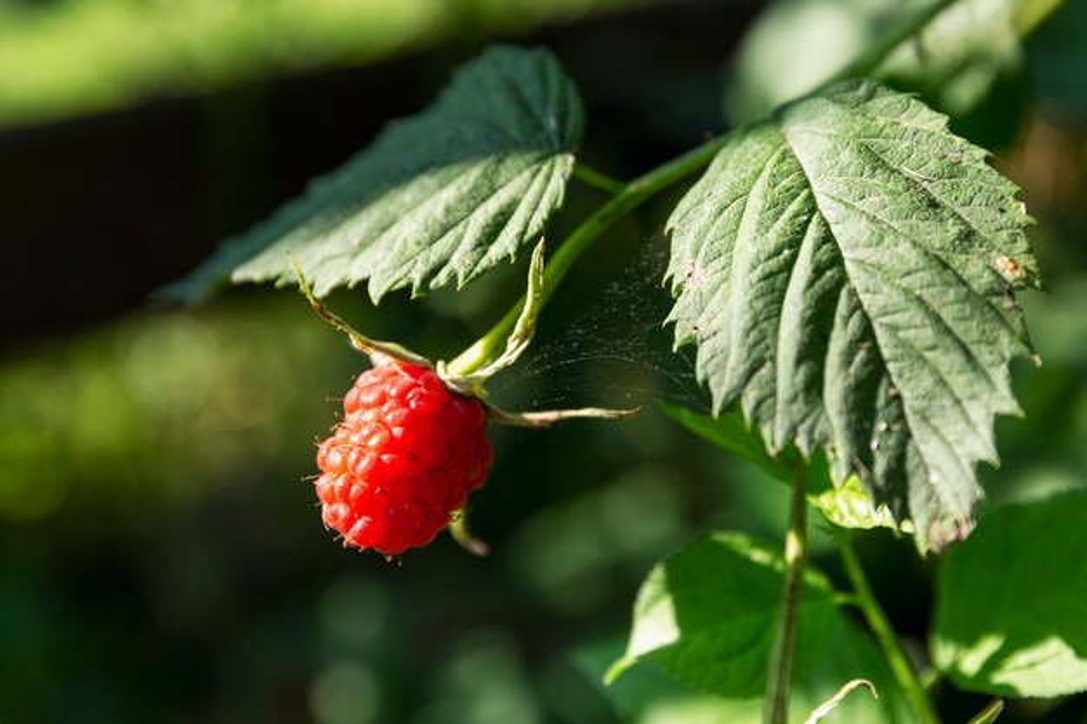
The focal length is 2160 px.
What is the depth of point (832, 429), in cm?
21.5
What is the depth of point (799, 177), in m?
0.230
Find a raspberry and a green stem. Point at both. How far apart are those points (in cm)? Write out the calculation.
Raspberry: at (400, 459), depth ≈ 23.9 cm
Green stem: at (584, 243), depth ≈ 24.4 cm
Difference in the image plane ≈ 3.2 cm
Depth difference = 24.4 - 23.9 = 0.5 cm
Straight-line distance = √(difference in the image plane² + depth difference²) = √(3.2² + 0.5²) = 3.2 cm
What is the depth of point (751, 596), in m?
0.257
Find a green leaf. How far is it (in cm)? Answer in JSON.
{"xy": [860, 294], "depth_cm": 21.9}
